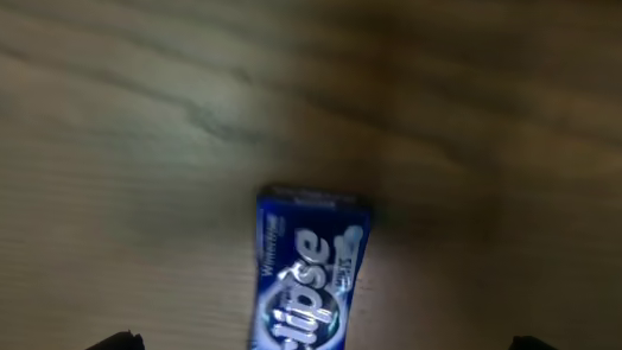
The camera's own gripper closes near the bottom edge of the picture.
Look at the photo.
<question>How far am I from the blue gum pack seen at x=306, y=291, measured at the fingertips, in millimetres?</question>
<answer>30</answer>
